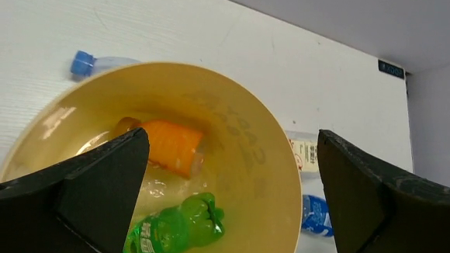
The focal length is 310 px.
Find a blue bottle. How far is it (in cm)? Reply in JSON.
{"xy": [316, 220], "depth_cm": 52.5}
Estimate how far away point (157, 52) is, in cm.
50.4
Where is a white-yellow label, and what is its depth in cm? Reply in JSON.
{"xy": [304, 149], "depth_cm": 51.4}
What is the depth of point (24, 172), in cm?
20.8
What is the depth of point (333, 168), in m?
0.123
